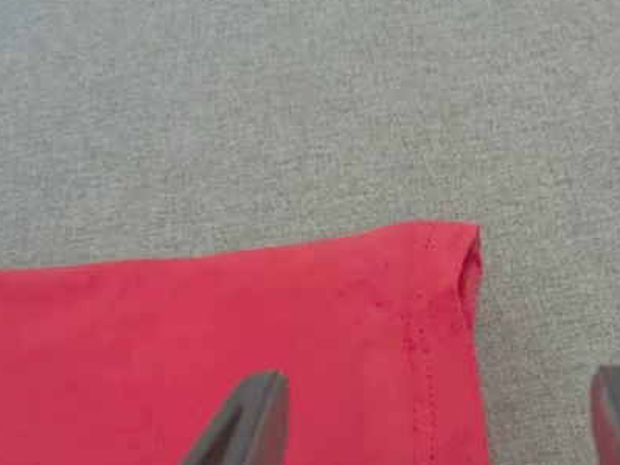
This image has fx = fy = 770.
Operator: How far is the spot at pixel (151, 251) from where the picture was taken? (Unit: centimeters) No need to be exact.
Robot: Somewhere near 23 centimeters.
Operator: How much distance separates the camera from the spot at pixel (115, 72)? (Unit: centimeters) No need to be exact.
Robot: Roughly 29 centimeters.
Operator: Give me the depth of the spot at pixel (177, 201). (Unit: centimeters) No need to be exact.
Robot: I'd say 24 centimeters.
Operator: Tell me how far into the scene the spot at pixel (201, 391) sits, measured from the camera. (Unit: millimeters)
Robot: Roughly 199 millimeters.
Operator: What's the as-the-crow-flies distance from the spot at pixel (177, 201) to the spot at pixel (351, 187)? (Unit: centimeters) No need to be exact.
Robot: I'd say 5 centimeters.
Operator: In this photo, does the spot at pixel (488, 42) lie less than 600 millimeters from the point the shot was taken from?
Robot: Yes.
